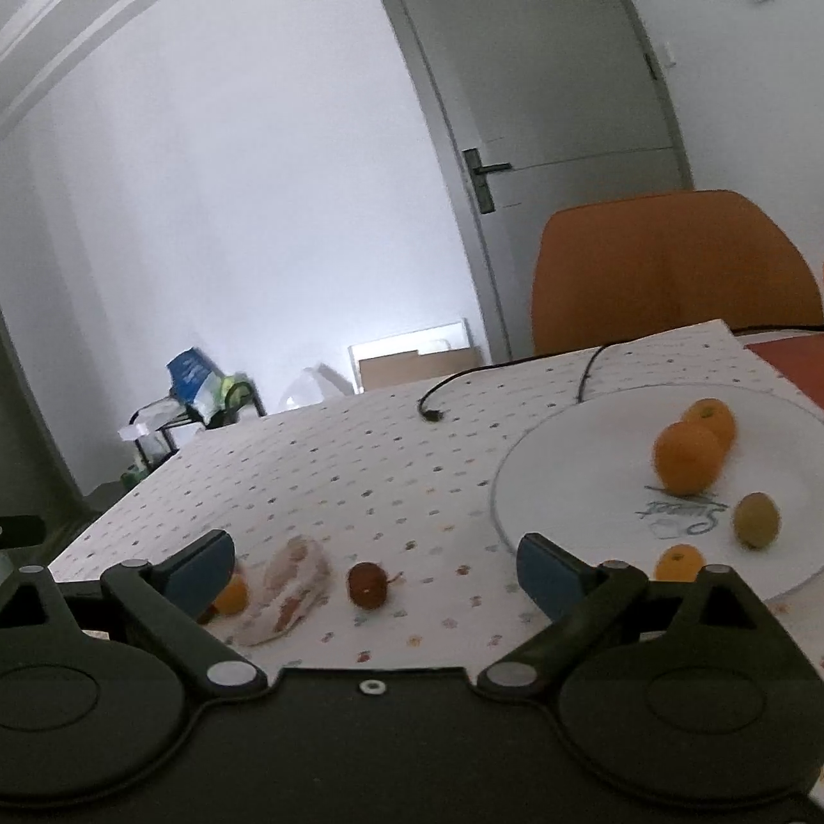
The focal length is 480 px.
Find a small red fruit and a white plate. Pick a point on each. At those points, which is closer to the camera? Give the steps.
Small red fruit: at (367, 585), depth ≈ 23.6 cm
White plate: at (564, 480), depth ≈ 26.3 cm
Depths: 23.6 < 26.3
Closer to the camera: small red fruit
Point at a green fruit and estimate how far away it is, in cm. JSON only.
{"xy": [756, 518], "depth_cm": 16.7}
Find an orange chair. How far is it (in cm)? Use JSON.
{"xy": [673, 269], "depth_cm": 58.6}
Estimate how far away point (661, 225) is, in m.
0.583
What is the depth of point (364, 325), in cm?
177.6
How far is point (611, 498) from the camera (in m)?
0.250
